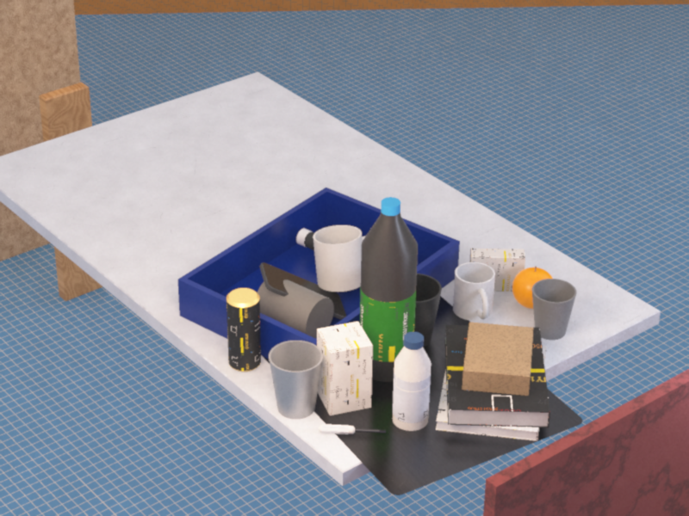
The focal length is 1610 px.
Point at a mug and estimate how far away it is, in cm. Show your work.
Location: (474, 291)
Opposite edges: (453, 290), (492, 292)
Size in pixels = sqrt((492 - 453)**2 + (292 - 290)**2) = 39 px
True size ~ 6.5 cm
Depth = focal length * true size / size in pixels = 1610 * 6.5 / 39 = 268.3 cm
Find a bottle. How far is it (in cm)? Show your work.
Location: (387, 287)
Opposite edges: (361, 288), (415, 289)
Size in pixels = sqrt((415 - 361)**2 + (289 - 288)**2) = 54 px
True size ~ 8.5 cm
Depth = focal length * true size / size in pixels = 1610 * 8.5 / 54 = 253.4 cm
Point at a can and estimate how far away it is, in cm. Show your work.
Location: (244, 329)
Opposite edges: (242, 288), (244, 370)
Size in pixels = sqrt((244 - 242)**2 + (370 - 288)**2) = 82 px
True size ~ 13.9 cm
Depth = focal length * true size / size in pixels = 1610 * 13.9 / 82 = 272.9 cm
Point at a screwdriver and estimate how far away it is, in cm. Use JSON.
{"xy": [345, 429], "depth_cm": 248.0}
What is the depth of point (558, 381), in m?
4.167
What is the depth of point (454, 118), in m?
5.400
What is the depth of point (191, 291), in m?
2.704
